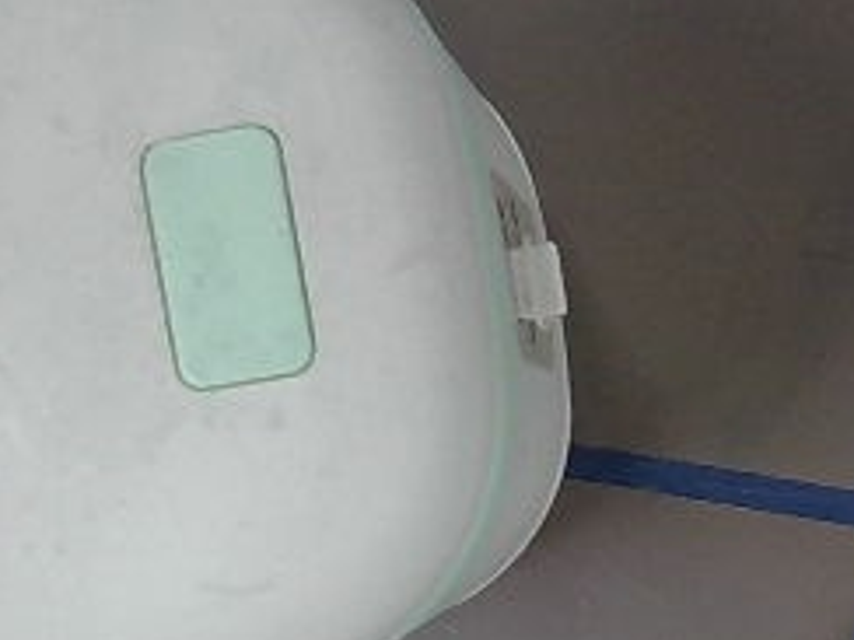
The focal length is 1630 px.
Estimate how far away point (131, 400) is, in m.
0.293
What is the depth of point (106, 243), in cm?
29.1
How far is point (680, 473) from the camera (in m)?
0.470
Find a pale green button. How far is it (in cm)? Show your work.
Position in the image: (218, 215)
Edges: (206, 135), (250, 383)
Span in the image = sqrt((250 - 206)**2 + (383 - 135)**2) = 252 px
True span ~ 4.4 cm
Depth = focal length * true span / span in the image = 1630 * 4.4 / 252 = 28.5 cm
